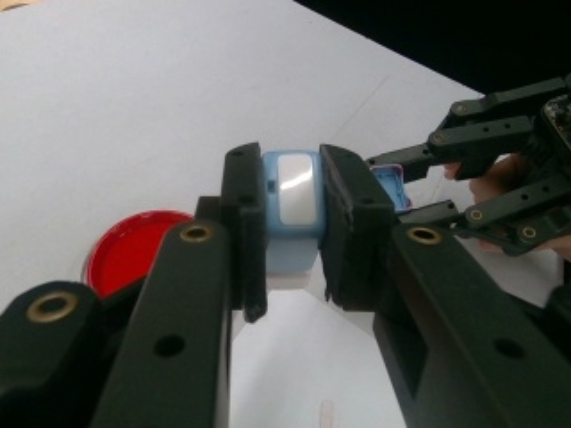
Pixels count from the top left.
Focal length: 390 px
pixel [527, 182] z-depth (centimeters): 22.2
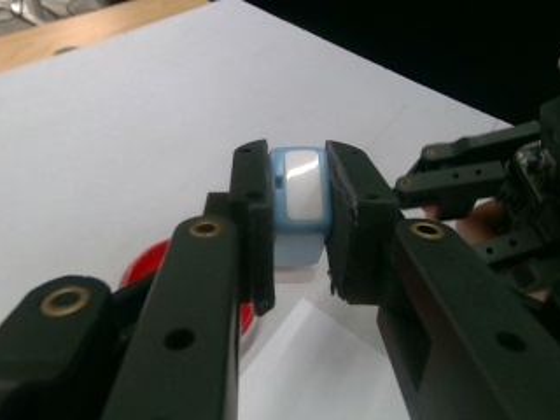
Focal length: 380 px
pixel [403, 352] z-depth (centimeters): 7.4
